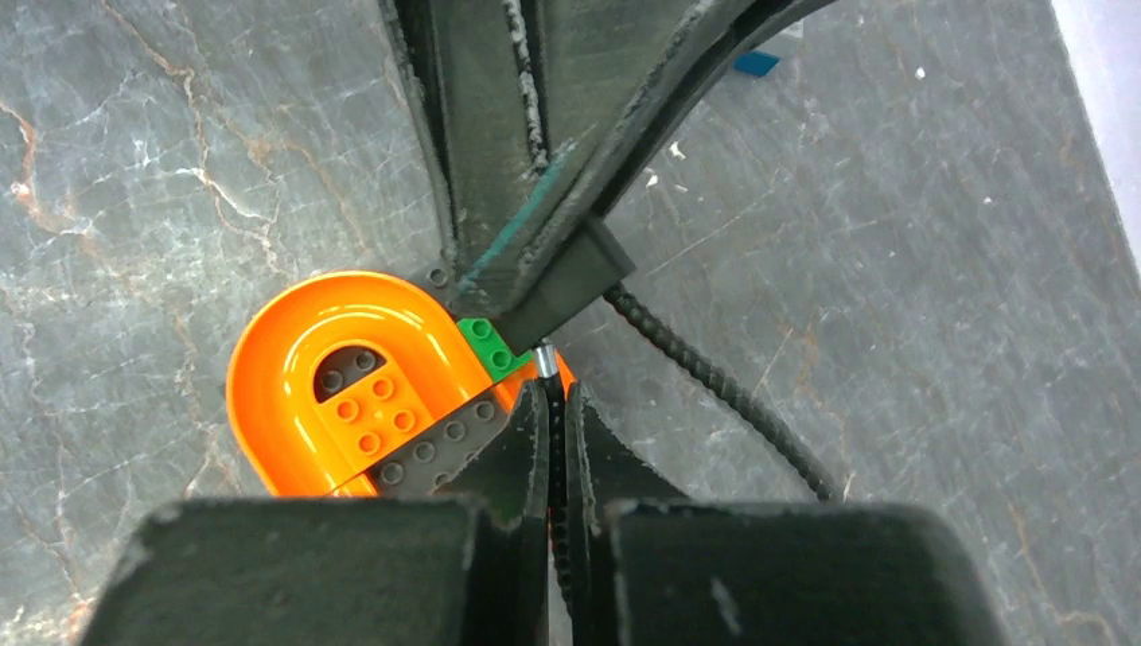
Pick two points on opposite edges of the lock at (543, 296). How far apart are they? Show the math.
True span ≈ 3.3 cm
Endpoints: (498, 332), (615, 241)
Apparent span = √((615 - 498)² + (332 - 241)²) = 148 px
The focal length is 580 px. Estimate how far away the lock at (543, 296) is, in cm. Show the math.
Distance from the camera = focal length × true span / apparent span = 580 × 3.3 / 148 = 12.9 cm
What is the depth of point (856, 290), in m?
0.350
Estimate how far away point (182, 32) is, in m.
0.268
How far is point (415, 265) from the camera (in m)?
0.280
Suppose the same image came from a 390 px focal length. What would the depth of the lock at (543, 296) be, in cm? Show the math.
Distance from the camera = focal length × true span / apparent span = 390 × 3.3 / 148 = 8.7 cm
